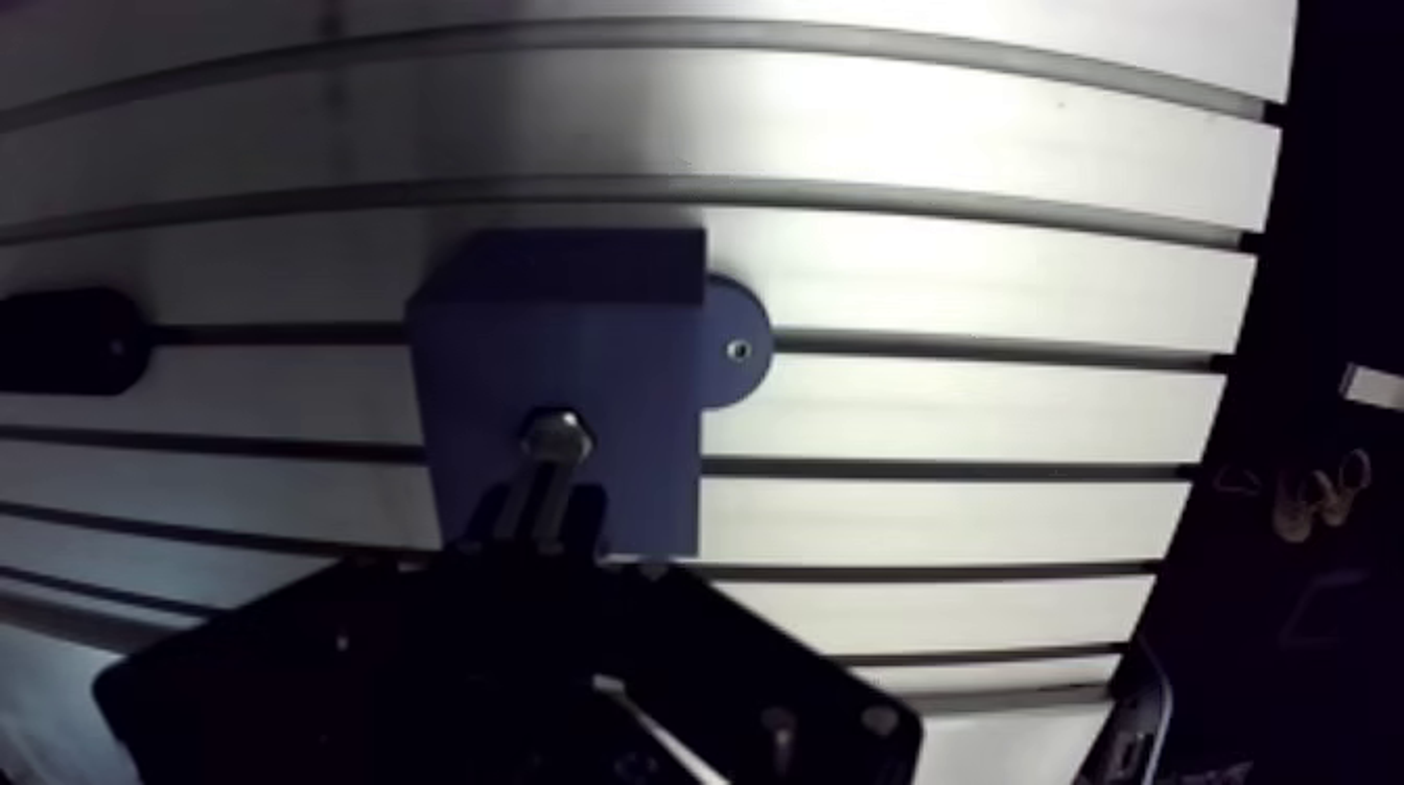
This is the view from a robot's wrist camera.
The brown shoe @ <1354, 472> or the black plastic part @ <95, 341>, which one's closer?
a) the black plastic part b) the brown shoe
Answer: a) the black plastic part
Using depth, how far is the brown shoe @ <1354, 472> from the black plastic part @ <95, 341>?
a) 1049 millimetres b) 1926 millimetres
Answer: b) 1926 millimetres
